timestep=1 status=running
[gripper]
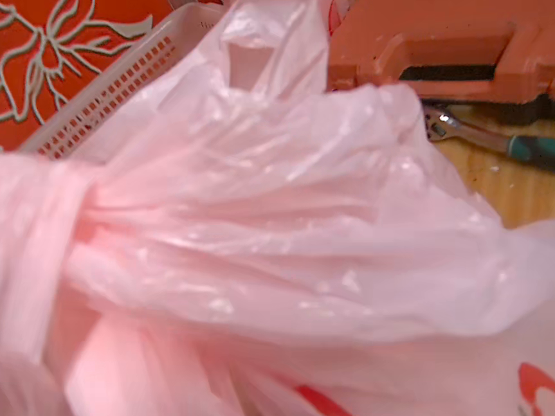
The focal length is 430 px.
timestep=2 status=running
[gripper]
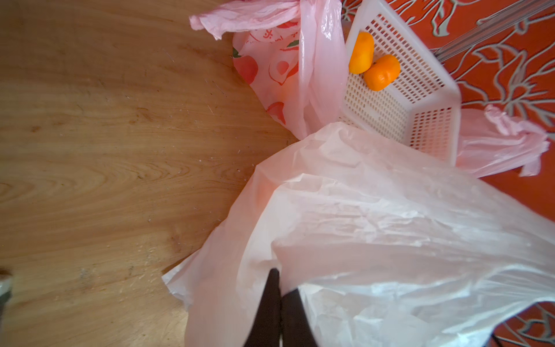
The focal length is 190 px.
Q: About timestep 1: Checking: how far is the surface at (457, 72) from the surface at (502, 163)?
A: 88 millimetres
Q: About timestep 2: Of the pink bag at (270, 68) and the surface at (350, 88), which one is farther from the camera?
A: The surface at (350, 88)
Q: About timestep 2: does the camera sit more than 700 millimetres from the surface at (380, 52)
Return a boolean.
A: False
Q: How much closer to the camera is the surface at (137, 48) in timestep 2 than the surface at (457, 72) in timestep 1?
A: 103 millimetres
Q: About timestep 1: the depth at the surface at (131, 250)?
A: 76 millimetres
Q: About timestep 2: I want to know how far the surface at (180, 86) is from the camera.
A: 307 millimetres
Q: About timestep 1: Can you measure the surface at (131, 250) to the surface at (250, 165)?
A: 28 millimetres
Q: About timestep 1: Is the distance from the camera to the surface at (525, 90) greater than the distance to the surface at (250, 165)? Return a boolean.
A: True
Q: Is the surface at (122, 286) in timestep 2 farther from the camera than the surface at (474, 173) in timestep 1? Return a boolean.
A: False
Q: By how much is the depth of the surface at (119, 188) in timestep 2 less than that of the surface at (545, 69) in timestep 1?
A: 62 millimetres
